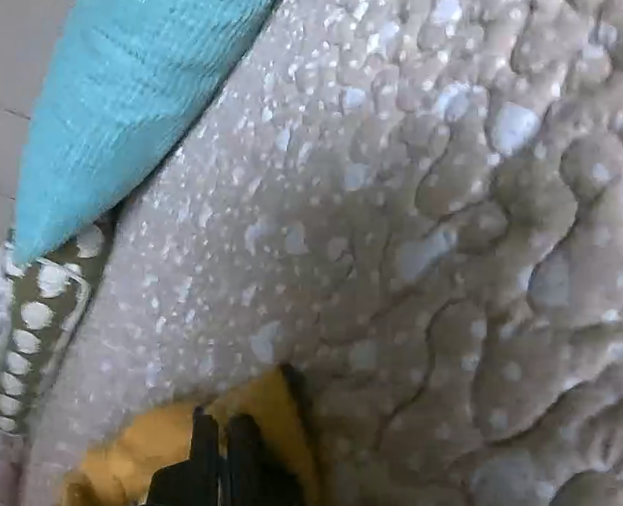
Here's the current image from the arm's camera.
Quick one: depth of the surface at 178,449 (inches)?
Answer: Roughly 6.0 inches
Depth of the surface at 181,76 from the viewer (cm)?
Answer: Roughly 29.2 centimeters
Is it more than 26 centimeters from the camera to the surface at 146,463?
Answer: No
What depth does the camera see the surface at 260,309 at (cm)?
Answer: Roughly 15.6 centimeters
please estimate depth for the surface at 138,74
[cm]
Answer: Roughly 28.1 centimeters
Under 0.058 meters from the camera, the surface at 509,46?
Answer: No
